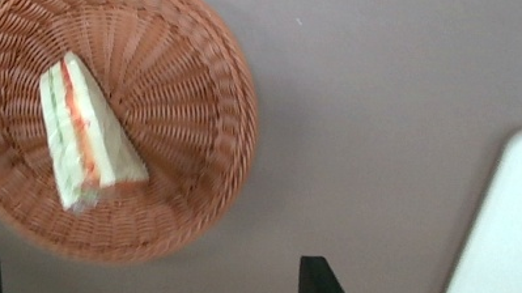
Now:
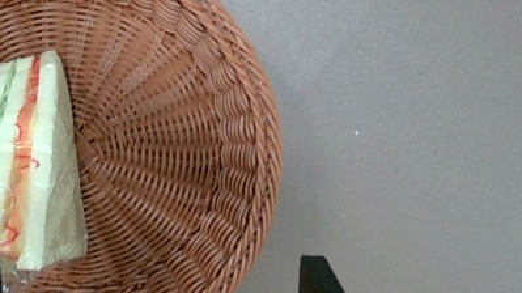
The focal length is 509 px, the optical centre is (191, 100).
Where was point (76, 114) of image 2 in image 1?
[103, 88]
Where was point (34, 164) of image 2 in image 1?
[87, 124]
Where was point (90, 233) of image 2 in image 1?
[146, 164]
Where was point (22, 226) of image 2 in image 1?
[95, 161]
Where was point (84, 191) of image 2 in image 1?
[130, 137]
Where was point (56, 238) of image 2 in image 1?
[119, 164]
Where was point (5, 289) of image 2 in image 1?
[100, 202]
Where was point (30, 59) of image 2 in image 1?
[58, 64]
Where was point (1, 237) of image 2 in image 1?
[84, 172]
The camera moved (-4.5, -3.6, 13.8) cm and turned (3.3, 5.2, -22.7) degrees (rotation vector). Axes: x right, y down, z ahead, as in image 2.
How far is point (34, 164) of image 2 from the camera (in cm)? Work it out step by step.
In image 1: (87, 124)
Lens distortion: small
Without the rotation = (87, 124) rotated by (-3.3, -5.2, 22.7) degrees = (32, 101)
Parallax in y = 101 - 164 = -63 px
Pixels from centre = 101 - 100 = 1 px
Depth = (focal length × move down - pixels from centre × move ahead) / parallax = (509 × (-3.6) - 1 × 13.8) / (-63) = (-1832.4 - 13.8) / (-63) = -1846.2 / (-63) = 29.3 cm
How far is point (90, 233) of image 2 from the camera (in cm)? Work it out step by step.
In image 1: (146, 164)
Lens distortion: small
Without the rotation = (146, 164) rotated by (-3.3, -5.2, 22.7) degrees = (72, 162)
Parallax in y = 162 - 233 = -71 px
Pixels from centre = 162 - 100 = 62 px
Depth = (focal length × move down - pixels from centre × move ahead) / parallax = (509 × (-3.6) - 62 × 13.8) / (-71) = (-1832.4 - 855.6) / (-71) = -2688 / (-71) = 37.9 cm
